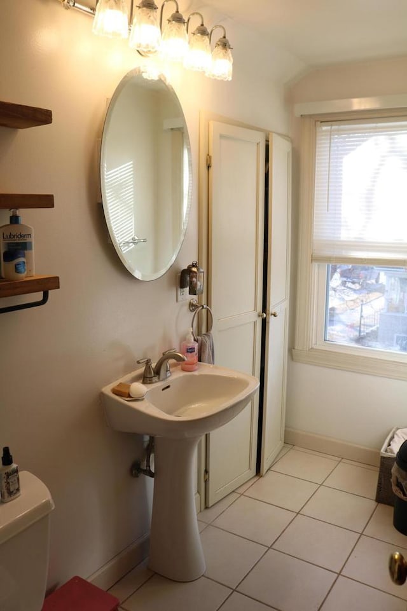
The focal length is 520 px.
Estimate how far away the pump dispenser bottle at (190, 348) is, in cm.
229.7
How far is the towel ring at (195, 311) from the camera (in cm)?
241.0
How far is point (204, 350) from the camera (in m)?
2.404
